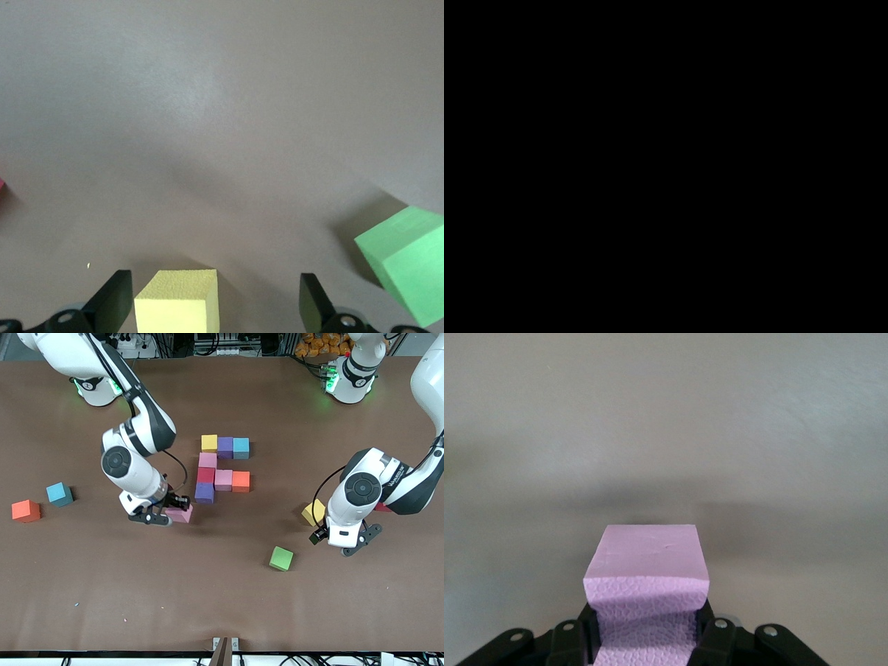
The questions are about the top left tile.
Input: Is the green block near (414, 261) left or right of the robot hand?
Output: Right!
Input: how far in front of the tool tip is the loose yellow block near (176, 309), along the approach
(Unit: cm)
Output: 6.2 centimetres in the pointing direction.
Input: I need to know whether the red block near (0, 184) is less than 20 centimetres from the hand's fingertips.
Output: No
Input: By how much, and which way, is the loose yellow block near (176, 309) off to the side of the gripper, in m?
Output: Around 0.037 metres left.
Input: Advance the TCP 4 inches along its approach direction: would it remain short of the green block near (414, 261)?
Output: No
